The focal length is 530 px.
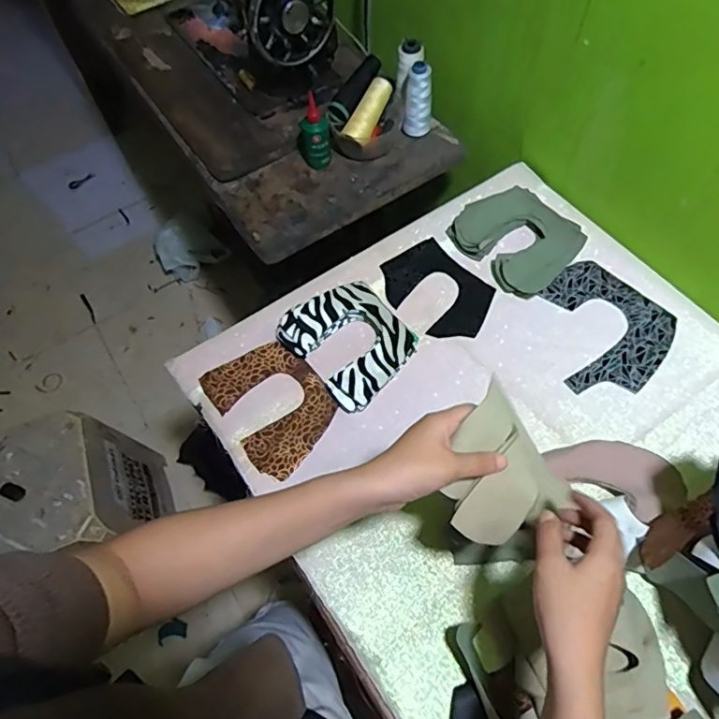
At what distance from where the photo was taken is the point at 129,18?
1.007 m

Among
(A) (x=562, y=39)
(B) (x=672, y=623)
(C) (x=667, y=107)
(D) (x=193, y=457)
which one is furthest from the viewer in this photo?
(D) (x=193, y=457)

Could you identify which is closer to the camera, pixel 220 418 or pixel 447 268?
pixel 220 418

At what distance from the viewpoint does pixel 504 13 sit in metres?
0.733

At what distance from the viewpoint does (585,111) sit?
0.689 m

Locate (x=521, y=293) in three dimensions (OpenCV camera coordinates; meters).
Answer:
(0.218, -0.089, 0.715)

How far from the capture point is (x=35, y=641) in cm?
27.3

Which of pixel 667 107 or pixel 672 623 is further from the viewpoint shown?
pixel 667 107

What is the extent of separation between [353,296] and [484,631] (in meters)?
0.419

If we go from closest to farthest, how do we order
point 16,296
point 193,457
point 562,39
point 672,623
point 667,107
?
point 672,623 < point 667,107 < point 562,39 < point 193,457 < point 16,296

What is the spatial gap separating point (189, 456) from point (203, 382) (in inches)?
28.79

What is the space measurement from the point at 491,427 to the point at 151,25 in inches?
40.07

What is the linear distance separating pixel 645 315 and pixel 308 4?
64.1cm

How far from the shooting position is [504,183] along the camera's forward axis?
0.799m

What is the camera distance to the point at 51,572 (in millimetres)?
309

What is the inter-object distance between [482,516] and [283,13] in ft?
2.384

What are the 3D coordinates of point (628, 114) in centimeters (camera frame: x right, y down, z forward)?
(32.3, -29.4, 63.9)

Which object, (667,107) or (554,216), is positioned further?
(554,216)

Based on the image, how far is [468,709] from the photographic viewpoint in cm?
49.6

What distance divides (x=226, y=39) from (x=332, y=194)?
16.16 inches

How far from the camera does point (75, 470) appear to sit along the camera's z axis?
3.204 feet

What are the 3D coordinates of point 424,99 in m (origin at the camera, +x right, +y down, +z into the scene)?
(0.101, -0.405, 0.828)

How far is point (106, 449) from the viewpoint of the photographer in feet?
3.525
